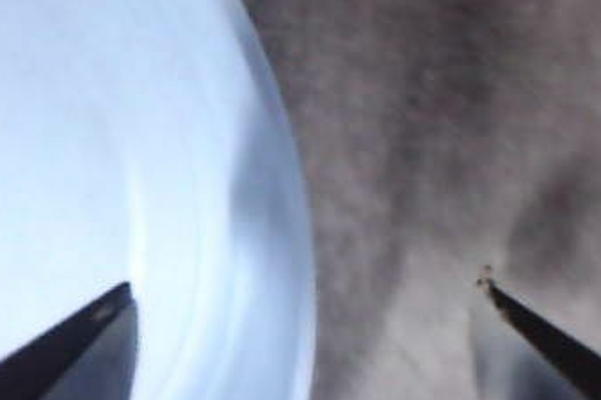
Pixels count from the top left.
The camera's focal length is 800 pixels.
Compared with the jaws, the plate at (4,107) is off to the left.
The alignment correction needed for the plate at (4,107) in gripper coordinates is 0.062 meters left and 0.021 meters up.
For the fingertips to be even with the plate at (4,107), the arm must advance 0.051 meters.
